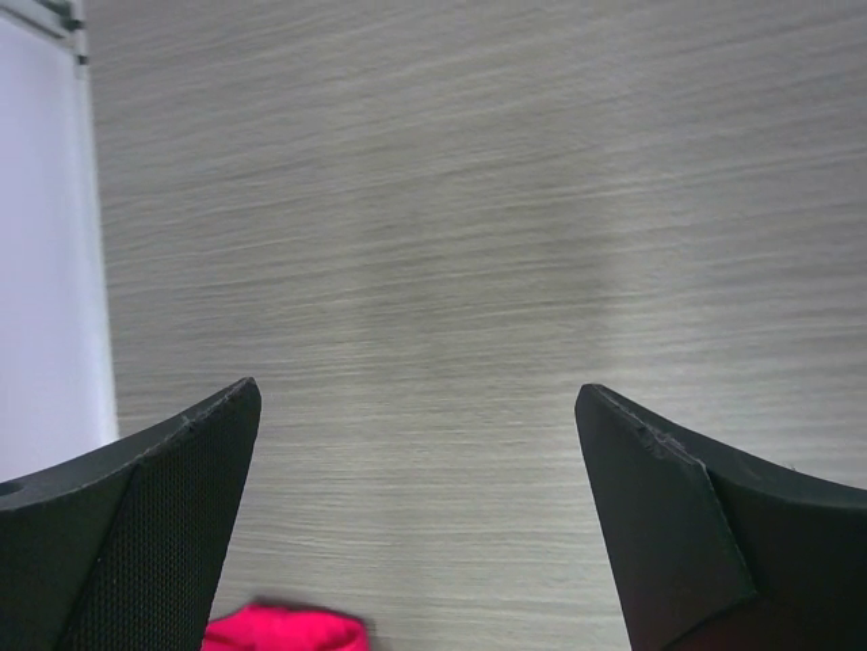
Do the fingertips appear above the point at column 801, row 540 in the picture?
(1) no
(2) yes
(2) yes
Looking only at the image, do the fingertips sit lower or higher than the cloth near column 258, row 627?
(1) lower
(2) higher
(2) higher
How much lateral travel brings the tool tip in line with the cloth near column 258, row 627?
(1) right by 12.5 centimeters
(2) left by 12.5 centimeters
(2) left by 12.5 centimeters
